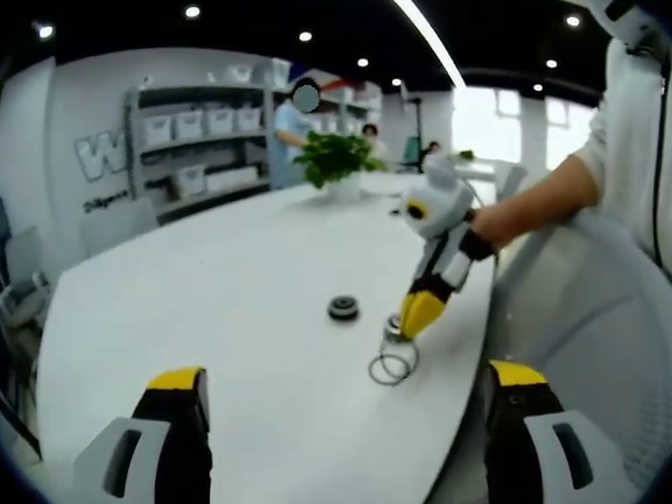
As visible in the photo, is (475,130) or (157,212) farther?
(475,130)

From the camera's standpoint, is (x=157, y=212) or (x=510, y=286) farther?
(x=157, y=212)

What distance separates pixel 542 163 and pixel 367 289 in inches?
211.50

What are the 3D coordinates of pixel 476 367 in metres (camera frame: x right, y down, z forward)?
(0.161, 0.132, 0.229)

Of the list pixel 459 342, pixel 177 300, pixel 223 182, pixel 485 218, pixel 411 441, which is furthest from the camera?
pixel 223 182

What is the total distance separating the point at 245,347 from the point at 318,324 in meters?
0.104

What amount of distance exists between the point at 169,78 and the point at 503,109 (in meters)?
5.641

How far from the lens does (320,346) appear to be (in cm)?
28.8

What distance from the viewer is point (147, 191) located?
77.73 inches

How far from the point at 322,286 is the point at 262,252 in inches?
8.95

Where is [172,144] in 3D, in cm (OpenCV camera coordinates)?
(-137.0, -89.7, 160.8)

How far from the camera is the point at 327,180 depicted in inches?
37.49

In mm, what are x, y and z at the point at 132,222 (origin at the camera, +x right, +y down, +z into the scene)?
(-1000, -145, 907)

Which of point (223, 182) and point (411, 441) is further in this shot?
point (223, 182)

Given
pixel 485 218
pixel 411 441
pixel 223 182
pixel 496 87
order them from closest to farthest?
1. pixel 411 441
2. pixel 485 218
3. pixel 223 182
4. pixel 496 87

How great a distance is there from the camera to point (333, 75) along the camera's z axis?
3591mm

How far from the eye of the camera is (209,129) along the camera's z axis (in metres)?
1.850

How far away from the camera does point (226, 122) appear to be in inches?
77.13

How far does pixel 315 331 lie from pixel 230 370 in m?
0.123

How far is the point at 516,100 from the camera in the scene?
10.853 feet

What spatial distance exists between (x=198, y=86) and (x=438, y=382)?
2559 millimetres

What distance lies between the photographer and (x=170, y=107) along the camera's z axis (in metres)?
1.863

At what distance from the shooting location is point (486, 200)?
3.250ft
